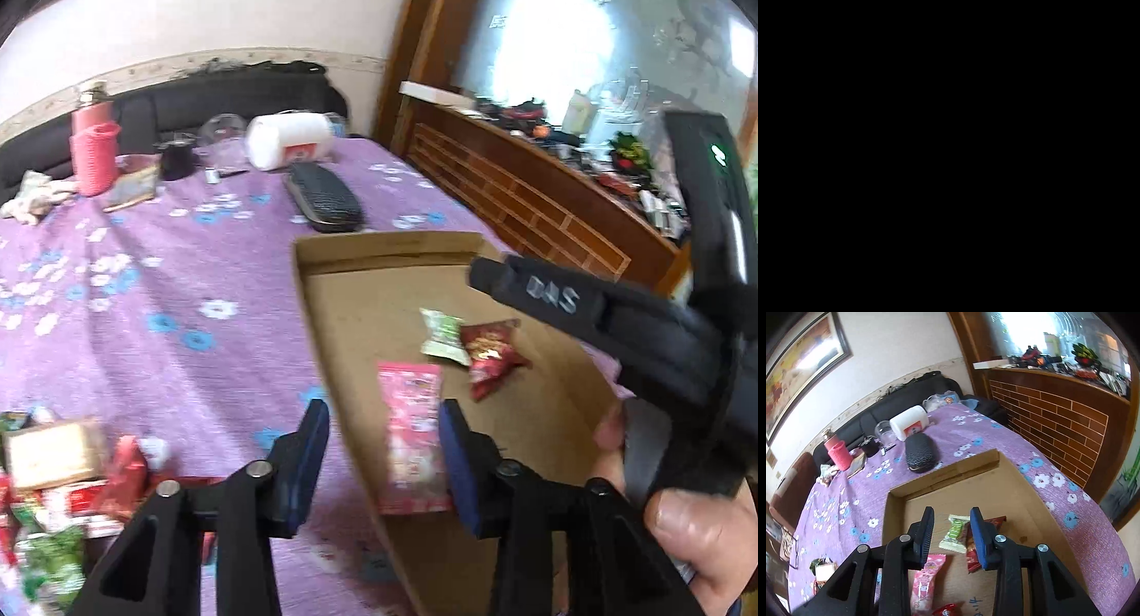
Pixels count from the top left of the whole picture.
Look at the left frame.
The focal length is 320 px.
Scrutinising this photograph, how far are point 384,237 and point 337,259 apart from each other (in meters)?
0.05

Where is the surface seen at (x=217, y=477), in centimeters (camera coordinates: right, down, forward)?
(-9.0, 9.2, 14.0)

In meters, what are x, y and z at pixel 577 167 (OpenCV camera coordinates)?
(0.559, -0.410, 0.709)

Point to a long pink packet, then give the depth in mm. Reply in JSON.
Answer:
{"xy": [413, 421], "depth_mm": 170}

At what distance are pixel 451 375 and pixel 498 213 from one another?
2.803 feet

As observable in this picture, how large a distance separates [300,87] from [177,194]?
119.6cm

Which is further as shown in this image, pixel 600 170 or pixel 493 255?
pixel 600 170

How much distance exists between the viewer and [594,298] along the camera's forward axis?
71mm

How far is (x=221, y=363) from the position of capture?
191 millimetres

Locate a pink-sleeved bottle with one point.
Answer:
[93,148]

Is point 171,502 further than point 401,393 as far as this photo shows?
No

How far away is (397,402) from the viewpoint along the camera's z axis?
0.18m

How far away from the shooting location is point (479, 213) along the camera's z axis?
0.99 meters

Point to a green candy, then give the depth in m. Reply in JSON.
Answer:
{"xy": [441, 334], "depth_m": 0.225}

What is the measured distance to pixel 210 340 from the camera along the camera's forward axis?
202mm

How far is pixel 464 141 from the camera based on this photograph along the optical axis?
96.9cm

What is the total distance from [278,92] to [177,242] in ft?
4.16

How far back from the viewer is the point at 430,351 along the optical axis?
0.710 ft

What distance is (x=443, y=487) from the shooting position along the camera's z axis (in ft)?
0.49

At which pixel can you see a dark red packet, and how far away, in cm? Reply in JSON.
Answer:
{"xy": [490, 356], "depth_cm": 21.1}

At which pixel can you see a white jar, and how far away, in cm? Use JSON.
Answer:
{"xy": [288, 140], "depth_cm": 38.9}

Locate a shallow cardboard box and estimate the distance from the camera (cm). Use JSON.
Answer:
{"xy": [386, 246], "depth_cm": 28.5}

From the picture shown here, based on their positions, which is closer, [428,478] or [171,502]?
[171,502]
